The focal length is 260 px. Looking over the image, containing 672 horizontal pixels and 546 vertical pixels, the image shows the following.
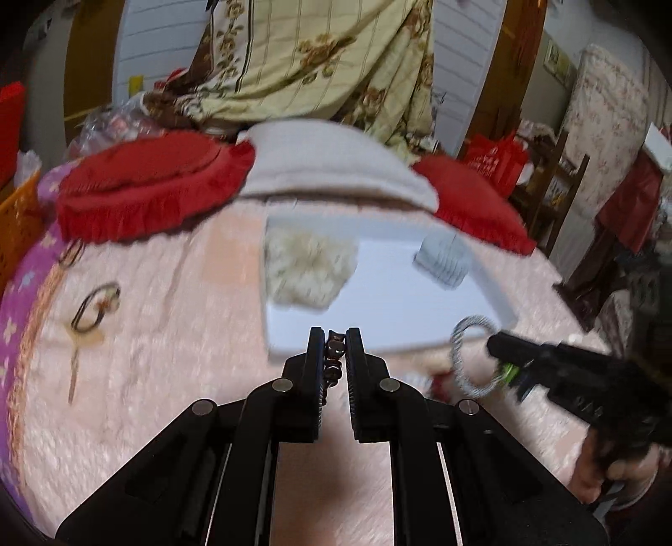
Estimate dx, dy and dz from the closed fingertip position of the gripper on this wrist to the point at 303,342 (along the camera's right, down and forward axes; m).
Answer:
(-0.028, 0.032, 0.117)

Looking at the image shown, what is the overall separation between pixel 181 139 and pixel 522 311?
0.694 metres

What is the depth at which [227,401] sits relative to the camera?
7.41 inches

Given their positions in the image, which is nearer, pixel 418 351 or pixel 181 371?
pixel 181 371

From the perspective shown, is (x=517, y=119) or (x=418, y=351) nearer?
(x=418, y=351)

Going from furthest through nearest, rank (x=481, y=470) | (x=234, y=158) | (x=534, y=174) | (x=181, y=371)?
(x=534, y=174)
(x=234, y=158)
(x=181, y=371)
(x=481, y=470)

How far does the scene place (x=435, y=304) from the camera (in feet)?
1.080

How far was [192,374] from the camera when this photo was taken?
0.641 feet

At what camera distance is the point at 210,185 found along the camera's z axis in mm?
331

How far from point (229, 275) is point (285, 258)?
2.76 inches

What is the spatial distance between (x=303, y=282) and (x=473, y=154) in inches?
54.17

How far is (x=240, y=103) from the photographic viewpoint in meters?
0.680

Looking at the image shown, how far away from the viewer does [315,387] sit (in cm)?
7.7

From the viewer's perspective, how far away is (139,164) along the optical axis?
0.290 meters

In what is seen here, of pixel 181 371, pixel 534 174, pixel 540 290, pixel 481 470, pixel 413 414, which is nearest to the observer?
pixel 481 470

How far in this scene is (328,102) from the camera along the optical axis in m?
0.712

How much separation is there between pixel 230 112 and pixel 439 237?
707 mm

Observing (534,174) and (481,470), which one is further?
(534,174)

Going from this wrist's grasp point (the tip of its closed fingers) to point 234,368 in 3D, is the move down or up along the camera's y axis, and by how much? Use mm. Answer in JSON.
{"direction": "down", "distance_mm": 50}

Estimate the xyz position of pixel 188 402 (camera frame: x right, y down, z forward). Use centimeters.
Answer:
(-12.1, 10.8, 17.5)

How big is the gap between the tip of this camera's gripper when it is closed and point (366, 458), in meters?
0.130

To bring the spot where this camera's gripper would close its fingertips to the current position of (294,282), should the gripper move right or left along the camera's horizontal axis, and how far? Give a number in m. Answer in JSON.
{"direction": "left", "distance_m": 0.039}

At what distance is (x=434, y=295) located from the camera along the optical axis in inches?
13.48

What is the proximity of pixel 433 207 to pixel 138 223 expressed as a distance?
531 mm

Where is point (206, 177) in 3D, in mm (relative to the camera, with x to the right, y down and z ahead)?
(-186, -145, 332)

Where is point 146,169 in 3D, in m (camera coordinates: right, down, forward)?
(-0.274, -0.155, 0.287)

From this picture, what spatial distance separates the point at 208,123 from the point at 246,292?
2.280 feet
